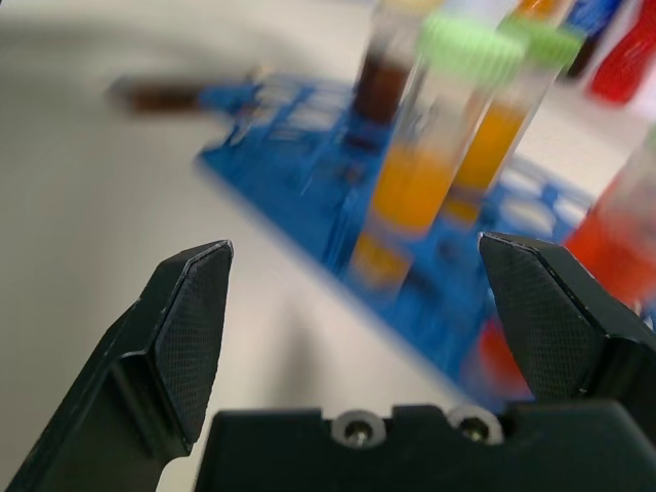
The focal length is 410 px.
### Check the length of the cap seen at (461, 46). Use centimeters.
about 3.3 cm

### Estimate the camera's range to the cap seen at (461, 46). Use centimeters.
about 12.5 cm

